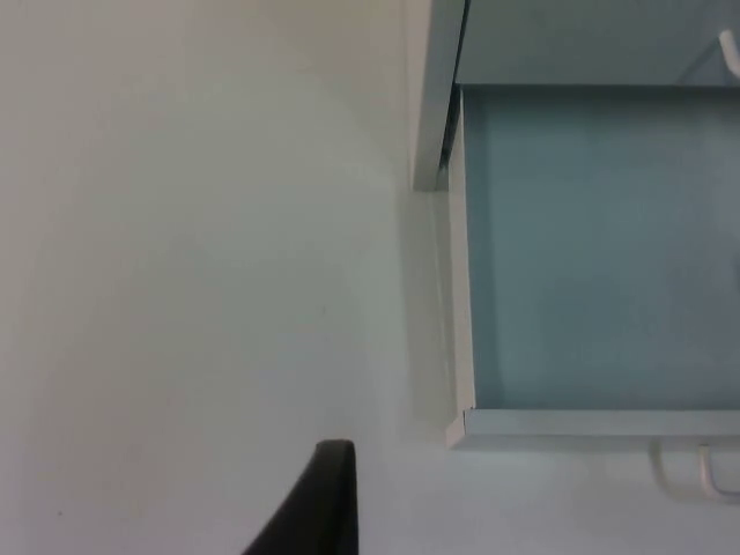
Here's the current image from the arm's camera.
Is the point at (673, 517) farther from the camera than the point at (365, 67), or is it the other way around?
The point at (365, 67)

